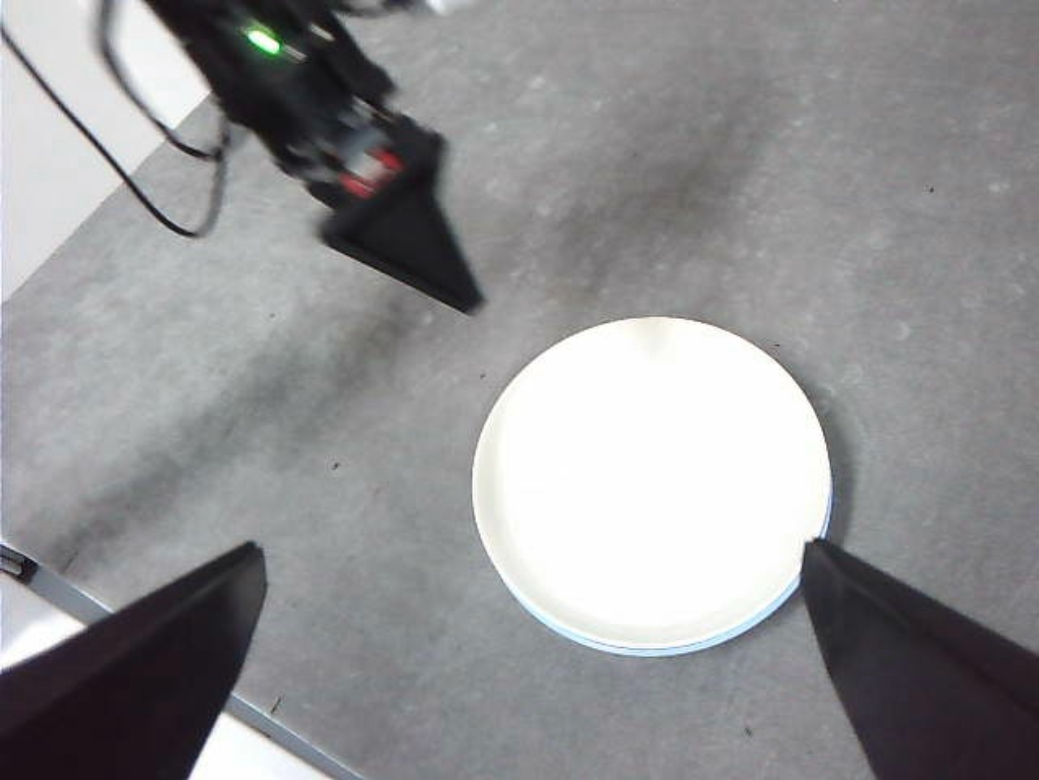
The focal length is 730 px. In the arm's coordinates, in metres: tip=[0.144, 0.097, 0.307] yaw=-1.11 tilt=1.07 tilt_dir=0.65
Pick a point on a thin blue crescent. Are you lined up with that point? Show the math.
Thin blue crescent: pixel (650, 652)
Spot straight below the gripper: below the picture
Offset right in the picture ~ -0.025 m
Offset up in the picture ~ 0.073 m
Picture right, in the arm's axes = (cos(yaw), sin(yaw)) = (cos(-1.11), sin(-1.11)) = (0.445, -0.896)
Picture up, in the arm's axes = (-sin(yaw), cos(yaw)) = (0.896, 0.445)
Move = offset right * picture right + offset up * picture up = -0.025 * (0.445, -0.896) + 0.073 * (0.896, 0.445) = (0.054, 0.055) m
Goal = tip + move = (0.144, 0.097) + (0.054, 0.055) = (0.198, 0.152) m
Distance to move = sqrt(0.054**2 + 0.055**2) = 0.077 m
Lined up (within 0.02 m)? 0.077 >= 0.02, so no
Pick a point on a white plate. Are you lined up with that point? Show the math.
White plate: pixel (653, 480)
Spot straight below the gripper: below the picture
Offset right in the picture ~ -0.014 m
Offset up in the picture ~ 0.177 m
Picture right, in the arm's axes = (cos(yaw), sin(yaw)) = (cos(-1.11), sin(-1.11)) = (0.445, -0.896)
Picture up, in the arm's axes = (-sin(yaw), cos(yaw)) = (0.896, 0.445)
Move = offset right * picture right + offset up * picture up = -0.014 * (0.445, -0.896) + 0.177 * (0.896, 0.445) = (0.152, 0.091) m
Goal = tip + move = (0.144, 0.097) + (0.152, 0.091) = (0.296, 0.188) m
Distance to move = sqrt(0.152**2 + 0.091**2) = 0.177 m
Lined up (within 0.02 m)? 0.177 >= 0.02, so no
